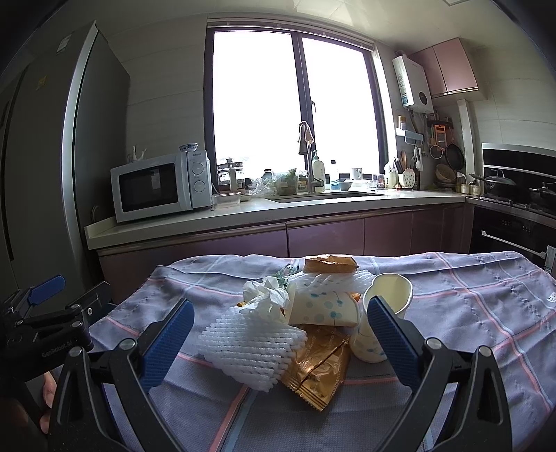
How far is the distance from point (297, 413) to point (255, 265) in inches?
12.69

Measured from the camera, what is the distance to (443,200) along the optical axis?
1.007 meters

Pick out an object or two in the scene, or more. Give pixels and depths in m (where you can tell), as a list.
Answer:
- upright paper cup (391, 290): 0.208 m
- tan wrapper (330, 264): 0.241 m
- gold snack wrapper (320, 369): 0.170 m
- cloth-covered table (469, 296)

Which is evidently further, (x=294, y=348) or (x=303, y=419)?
(x=294, y=348)

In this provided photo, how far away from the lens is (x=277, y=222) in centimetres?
74.6

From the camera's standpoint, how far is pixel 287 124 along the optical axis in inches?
52.47

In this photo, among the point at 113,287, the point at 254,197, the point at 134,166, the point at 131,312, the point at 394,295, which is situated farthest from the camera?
the point at 254,197

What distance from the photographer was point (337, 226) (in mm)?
810

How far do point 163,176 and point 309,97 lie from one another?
3.895 feet

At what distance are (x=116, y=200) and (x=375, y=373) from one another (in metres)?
1.029

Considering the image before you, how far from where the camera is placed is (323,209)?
0.776 meters

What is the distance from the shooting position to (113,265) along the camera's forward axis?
1.978ft

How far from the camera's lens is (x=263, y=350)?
0.573 ft

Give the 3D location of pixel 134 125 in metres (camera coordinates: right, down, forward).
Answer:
(-0.878, -0.702, 0.930)

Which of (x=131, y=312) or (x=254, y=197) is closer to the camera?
(x=131, y=312)

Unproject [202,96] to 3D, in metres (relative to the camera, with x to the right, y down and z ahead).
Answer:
(-0.469, -0.885, 1.022)

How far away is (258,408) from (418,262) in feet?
1.293

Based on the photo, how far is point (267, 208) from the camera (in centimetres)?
74.8
